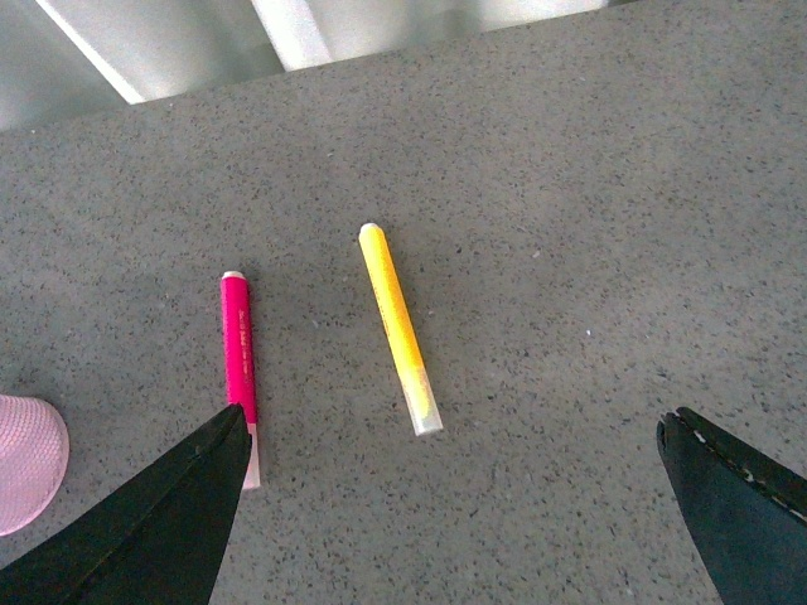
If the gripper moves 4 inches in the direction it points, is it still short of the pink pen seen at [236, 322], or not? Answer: Yes
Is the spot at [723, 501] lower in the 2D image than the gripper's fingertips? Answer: Yes
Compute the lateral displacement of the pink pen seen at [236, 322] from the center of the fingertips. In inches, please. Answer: Left 4.4 inches
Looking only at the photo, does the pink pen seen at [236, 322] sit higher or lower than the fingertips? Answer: Higher
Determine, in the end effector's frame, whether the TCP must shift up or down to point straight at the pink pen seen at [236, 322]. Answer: Down
